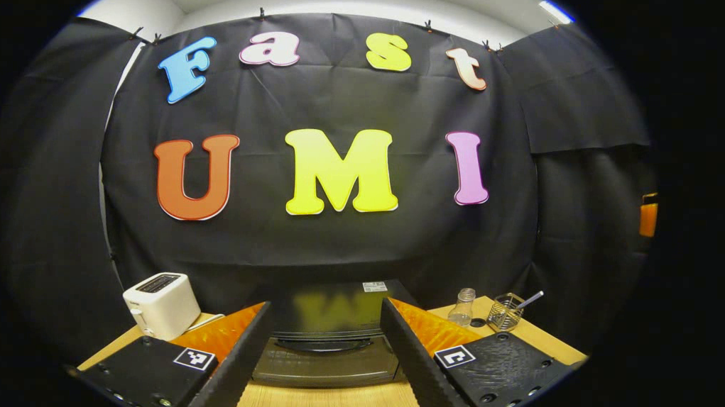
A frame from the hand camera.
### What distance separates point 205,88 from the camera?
0.565 m

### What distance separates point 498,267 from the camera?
0.803 m

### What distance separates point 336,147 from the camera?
0.688 m

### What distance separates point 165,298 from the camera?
0.336 m

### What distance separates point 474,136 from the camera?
0.774 m

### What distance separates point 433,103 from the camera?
0.760 m

